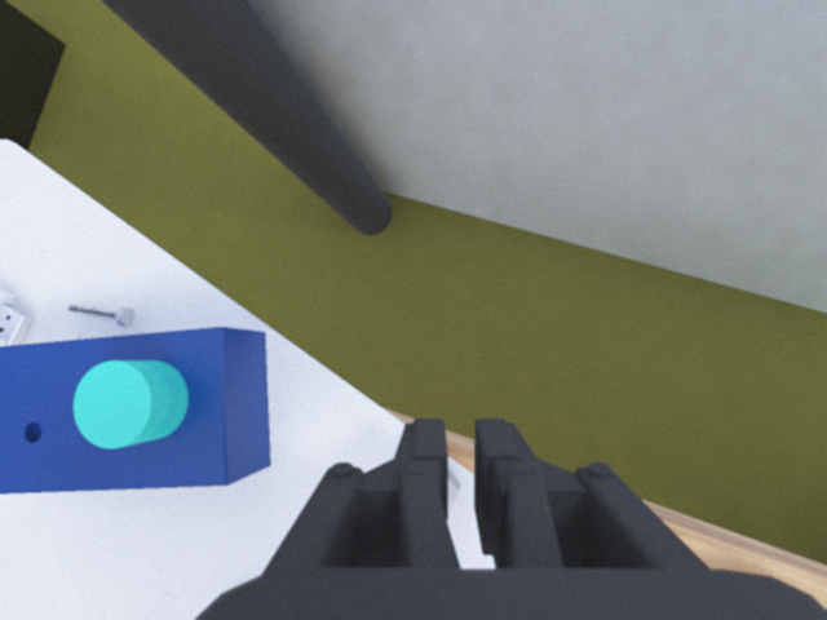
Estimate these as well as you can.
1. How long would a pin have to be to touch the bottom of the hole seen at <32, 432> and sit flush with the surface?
0.4cm
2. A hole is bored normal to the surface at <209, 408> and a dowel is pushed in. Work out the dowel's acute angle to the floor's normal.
0 degrees
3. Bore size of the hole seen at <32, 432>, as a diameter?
0.6cm
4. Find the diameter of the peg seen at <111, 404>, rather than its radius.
2.4cm
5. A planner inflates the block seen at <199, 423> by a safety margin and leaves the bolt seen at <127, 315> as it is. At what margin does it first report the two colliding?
0.6cm
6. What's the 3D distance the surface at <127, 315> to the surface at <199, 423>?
6.4cm
